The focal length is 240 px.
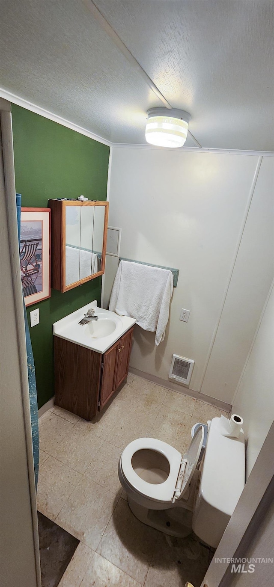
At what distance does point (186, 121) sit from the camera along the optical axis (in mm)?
1151

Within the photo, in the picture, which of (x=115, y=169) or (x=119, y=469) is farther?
(x=115, y=169)

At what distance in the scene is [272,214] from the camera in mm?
1750

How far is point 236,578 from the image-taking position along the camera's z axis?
56 centimetres

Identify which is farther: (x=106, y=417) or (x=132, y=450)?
(x=106, y=417)

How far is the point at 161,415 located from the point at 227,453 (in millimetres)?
1058

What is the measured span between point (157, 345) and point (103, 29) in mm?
2147

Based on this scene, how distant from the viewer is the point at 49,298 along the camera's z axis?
1804 millimetres

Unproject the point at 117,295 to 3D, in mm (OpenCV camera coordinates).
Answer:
(-197, 23, 2389)

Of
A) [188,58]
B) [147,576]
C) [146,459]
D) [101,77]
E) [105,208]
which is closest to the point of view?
[188,58]

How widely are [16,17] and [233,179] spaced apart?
158cm

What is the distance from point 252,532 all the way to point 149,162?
219 cm

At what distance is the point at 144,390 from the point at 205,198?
192cm

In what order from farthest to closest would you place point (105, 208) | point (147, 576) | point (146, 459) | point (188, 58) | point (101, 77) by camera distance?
1. point (105, 208)
2. point (146, 459)
3. point (147, 576)
4. point (101, 77)
5. point (188, 58)

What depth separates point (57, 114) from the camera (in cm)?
143

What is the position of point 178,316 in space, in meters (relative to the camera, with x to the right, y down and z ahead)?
(0.39, 0.22, 2.28)

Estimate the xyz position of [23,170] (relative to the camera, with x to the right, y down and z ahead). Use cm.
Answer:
(-64, -69, 136)

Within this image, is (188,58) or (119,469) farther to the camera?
(119,469)

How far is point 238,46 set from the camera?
0.59m

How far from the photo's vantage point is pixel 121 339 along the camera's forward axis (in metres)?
2.08

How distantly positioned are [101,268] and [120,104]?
1352mm

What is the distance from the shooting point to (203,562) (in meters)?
1.35

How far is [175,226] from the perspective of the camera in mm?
2059
